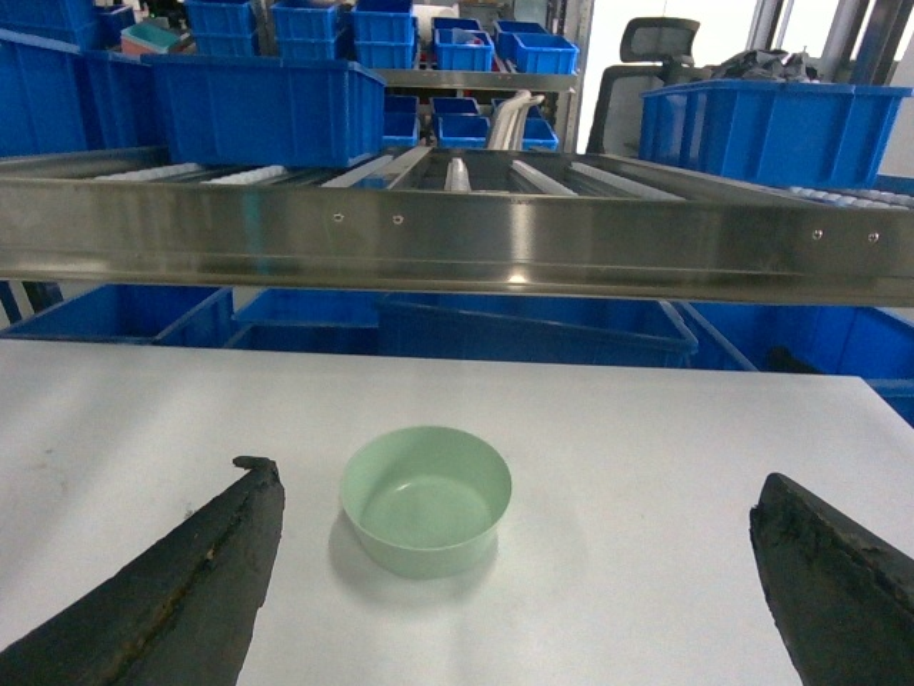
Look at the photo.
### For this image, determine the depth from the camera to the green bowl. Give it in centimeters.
44.7

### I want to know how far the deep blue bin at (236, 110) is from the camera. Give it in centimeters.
94.0

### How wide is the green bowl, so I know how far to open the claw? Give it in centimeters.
11.8

